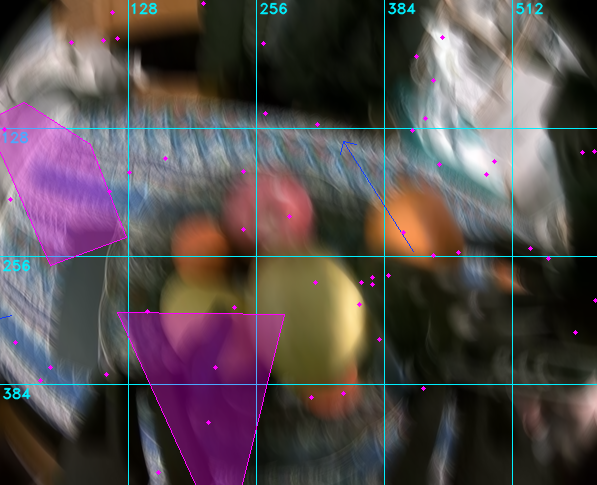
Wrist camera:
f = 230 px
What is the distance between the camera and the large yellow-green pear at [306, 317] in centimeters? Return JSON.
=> {"value_cm": 8.7}
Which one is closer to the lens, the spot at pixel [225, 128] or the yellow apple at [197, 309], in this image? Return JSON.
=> {"value": "yellow apple at [197, 309]"}
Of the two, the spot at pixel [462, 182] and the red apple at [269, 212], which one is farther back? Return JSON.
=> {"value": "spot at pixel [462, 182]"}
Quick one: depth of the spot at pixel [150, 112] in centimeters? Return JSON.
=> {"value_cm": 21.3}
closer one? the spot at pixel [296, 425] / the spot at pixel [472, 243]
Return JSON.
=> {"value": "spot at pixel [472, 243]"}
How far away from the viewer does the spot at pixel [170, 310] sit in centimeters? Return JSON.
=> {"value_cm": 12.3}
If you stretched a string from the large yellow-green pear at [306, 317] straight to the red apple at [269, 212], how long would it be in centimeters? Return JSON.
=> {"value_cm": 8.6}
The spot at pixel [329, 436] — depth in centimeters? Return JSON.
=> {"value_cm": 14.6}
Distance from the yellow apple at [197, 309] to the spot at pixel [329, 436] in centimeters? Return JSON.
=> {"value_cm": 15.1}
